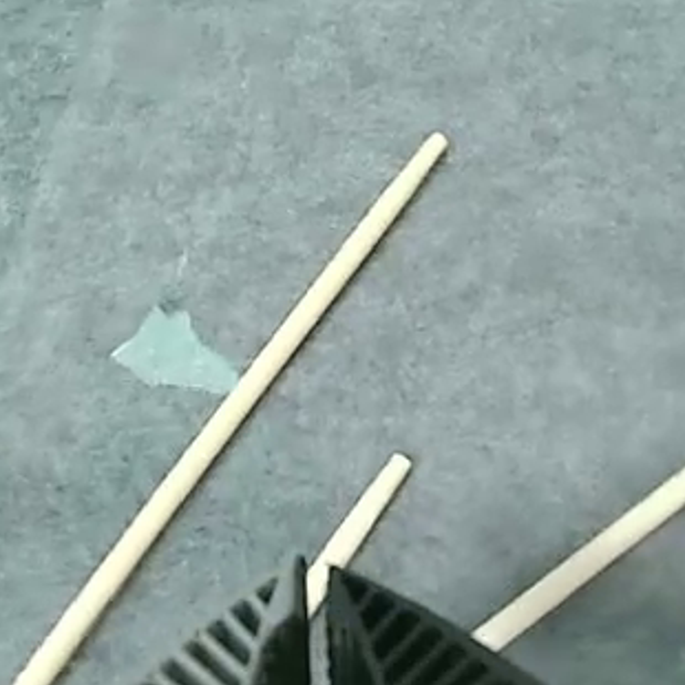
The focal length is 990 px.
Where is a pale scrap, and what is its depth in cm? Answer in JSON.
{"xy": [175, 356], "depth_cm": 22.1}
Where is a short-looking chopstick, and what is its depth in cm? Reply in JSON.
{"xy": [367, 502], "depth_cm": 20.1}
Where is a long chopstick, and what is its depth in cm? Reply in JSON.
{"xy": [197, 469], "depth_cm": 20.9}
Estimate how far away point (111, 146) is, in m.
0.24
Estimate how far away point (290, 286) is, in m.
0.22
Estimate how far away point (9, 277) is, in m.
0.23
